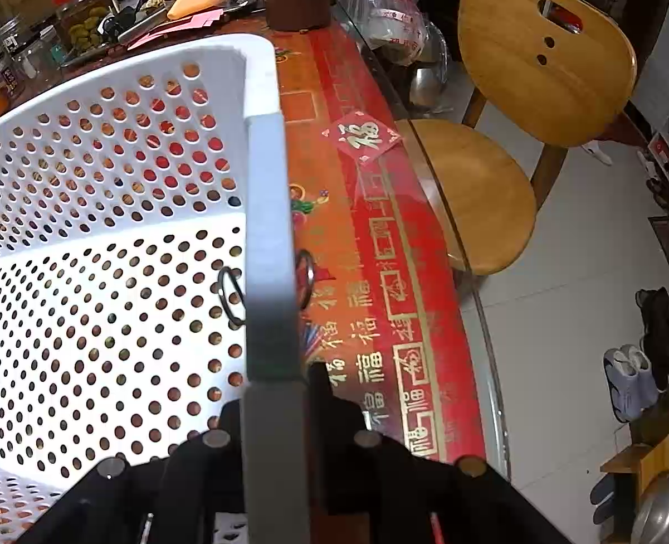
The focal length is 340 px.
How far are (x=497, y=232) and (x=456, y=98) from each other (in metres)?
0.858

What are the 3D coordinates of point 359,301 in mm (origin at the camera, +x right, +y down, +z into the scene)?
(15, 17, 202)

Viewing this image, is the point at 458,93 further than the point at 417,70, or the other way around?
the point at 458,93

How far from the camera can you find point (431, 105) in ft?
2.702

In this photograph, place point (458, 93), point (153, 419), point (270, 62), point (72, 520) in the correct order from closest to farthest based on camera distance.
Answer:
point (72, 520), point (270, 62), point (153, 419), point (458, 93)

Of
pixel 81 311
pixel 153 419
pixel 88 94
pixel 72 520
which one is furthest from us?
pixel 81 311

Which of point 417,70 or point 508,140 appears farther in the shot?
point 508,140

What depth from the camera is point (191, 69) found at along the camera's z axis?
13.1 cm

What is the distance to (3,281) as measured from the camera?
18.7 cm

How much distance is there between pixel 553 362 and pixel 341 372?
3.379 feet

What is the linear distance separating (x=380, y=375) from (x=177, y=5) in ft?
1.774

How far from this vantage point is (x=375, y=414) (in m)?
0.172

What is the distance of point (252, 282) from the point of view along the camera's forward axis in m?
0.064

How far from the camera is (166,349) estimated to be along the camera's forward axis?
174 millimetres

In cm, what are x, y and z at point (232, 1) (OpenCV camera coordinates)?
(-13.8, -41.6, 38.6)

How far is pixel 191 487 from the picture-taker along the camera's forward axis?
56 millimetres

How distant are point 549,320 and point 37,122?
124.0 centimetres

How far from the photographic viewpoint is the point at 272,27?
37.0 centimetres

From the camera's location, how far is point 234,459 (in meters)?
0.069

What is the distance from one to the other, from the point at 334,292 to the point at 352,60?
279mm

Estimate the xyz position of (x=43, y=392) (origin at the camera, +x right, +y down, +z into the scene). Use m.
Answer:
(-0.189, 0.080, 0.154)

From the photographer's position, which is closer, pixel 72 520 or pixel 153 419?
pixel 72 520

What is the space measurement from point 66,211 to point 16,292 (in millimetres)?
88
